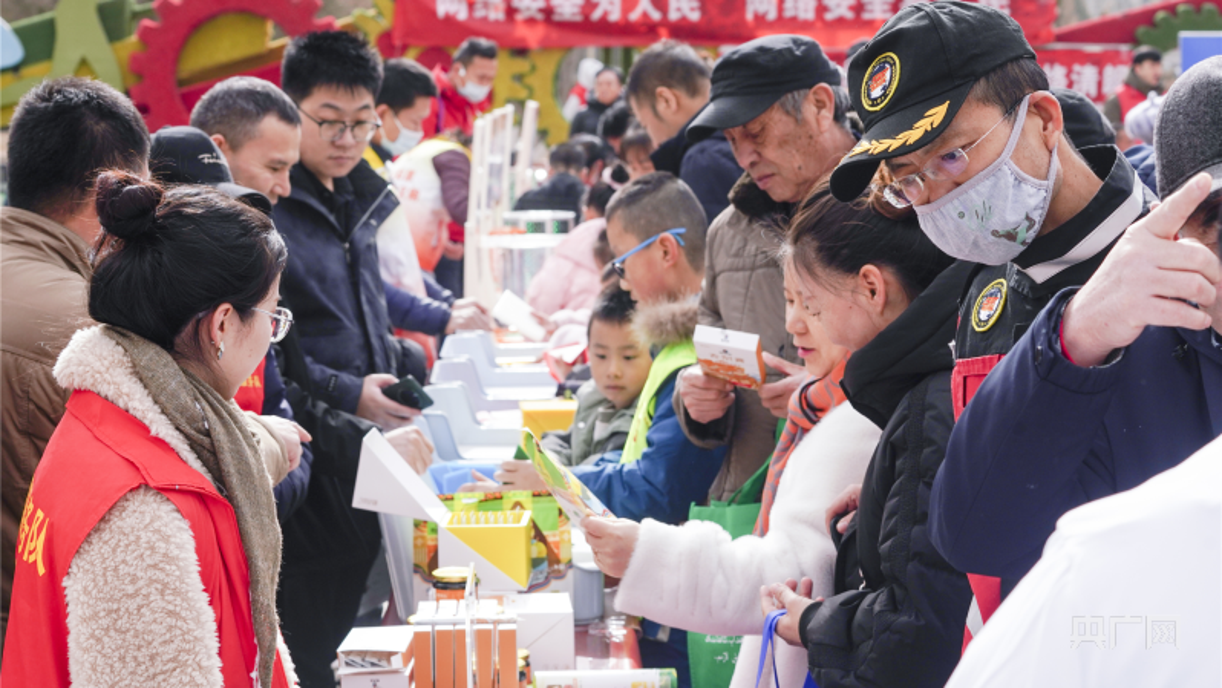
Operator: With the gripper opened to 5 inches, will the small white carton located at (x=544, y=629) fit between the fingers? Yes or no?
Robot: Yes.
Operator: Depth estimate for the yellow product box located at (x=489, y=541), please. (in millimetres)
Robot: The camera is 2044 millimetres from the yellow product box located at (x=489, y=541).
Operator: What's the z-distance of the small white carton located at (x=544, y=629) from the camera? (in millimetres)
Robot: That's 1968 millimetres.
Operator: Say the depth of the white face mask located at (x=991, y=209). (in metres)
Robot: The camera is 1.445 metres from the white face mask located at (x=991, y=209).
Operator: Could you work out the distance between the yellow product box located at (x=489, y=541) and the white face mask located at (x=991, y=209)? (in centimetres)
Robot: Somewhere around 88.8 centimetres.
